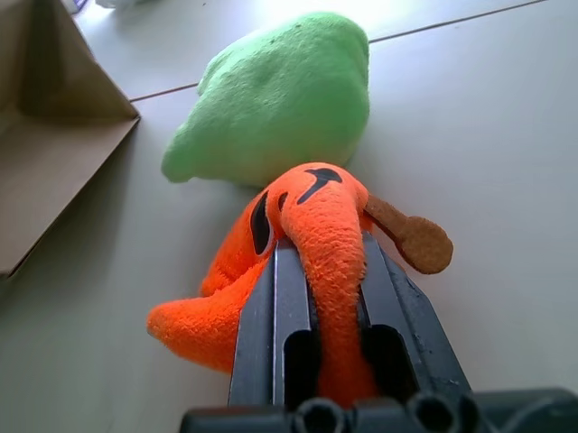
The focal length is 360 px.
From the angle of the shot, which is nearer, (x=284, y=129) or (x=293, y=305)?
(x=293, y=305)

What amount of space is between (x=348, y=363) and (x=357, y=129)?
10.6 centimetres

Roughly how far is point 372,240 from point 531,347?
0.06m

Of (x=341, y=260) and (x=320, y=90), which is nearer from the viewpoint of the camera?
(x=341, y=260)

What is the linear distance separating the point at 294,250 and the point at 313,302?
0.02 m

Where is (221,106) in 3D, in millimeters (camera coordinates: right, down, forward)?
(-26, -46, 148)

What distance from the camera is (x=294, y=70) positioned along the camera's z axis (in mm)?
140

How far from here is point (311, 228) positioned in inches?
3.00

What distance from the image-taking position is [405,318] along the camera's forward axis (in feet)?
0.21

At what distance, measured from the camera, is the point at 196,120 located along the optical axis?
15.2 centimetres

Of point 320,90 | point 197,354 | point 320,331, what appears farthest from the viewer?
point 320,90

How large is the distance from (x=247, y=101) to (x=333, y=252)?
0.309ft

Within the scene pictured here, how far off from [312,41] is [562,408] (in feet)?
0.46

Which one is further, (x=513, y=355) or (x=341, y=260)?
(x=513, y=355)

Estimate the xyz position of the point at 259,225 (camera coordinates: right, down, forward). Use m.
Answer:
(-0.007, 0.002, 0.106)

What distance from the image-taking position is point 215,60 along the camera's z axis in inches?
6.99

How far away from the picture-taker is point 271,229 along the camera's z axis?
0.10 meters

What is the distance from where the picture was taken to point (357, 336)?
0.07m

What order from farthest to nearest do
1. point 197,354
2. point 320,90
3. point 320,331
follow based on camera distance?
point 320,90 → point 197,354 → point 320,331

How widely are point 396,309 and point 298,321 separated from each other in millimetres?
18

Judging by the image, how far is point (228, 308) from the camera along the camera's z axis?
0.09 m

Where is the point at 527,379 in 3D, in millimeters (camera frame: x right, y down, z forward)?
(68, 46, 99)

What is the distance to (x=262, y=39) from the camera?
0.16 metres
